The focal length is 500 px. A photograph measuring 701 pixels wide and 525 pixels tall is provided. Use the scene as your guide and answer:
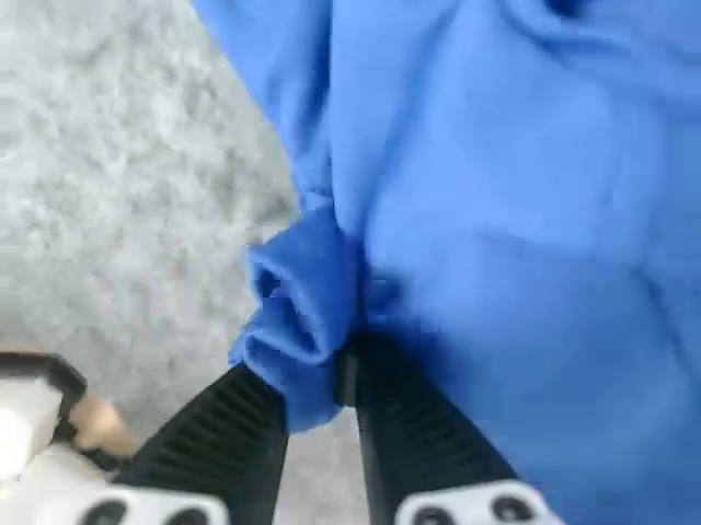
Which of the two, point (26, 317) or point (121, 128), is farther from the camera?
point (26, 317)

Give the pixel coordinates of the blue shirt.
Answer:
[493, 218]

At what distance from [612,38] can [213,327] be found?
0.402 ft

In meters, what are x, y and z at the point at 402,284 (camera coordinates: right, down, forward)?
(0.014, 0.007, 0.119)

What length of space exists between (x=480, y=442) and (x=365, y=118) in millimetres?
66

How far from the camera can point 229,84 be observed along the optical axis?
11.2 centimetres

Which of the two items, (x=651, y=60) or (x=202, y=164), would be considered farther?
(x=202, y=164)

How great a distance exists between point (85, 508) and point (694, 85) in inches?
5.01

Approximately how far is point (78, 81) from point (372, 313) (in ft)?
0.29

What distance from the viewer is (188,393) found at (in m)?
0.17

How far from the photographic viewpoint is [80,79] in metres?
0.12

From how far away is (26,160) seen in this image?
0.13 m

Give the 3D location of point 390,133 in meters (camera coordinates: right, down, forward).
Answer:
(0.010, -0.026, 0.105)

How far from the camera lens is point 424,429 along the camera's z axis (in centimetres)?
9.3

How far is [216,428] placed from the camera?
9.3 cm

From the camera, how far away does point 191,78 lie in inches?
4.42

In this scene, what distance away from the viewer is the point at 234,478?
0.08 m

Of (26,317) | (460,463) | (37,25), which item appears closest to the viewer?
(460,463)
